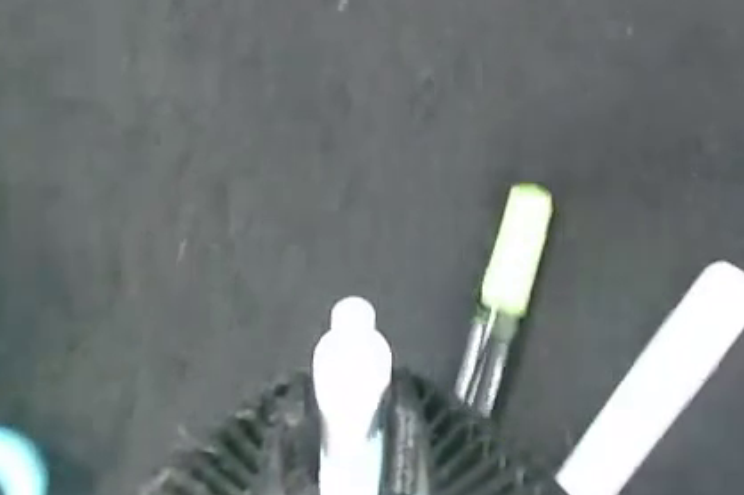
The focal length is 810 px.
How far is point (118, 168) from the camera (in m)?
0.179
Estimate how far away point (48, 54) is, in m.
0.171
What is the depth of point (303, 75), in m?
0.172
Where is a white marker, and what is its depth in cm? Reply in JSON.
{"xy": [696, 335], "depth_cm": 19.2}
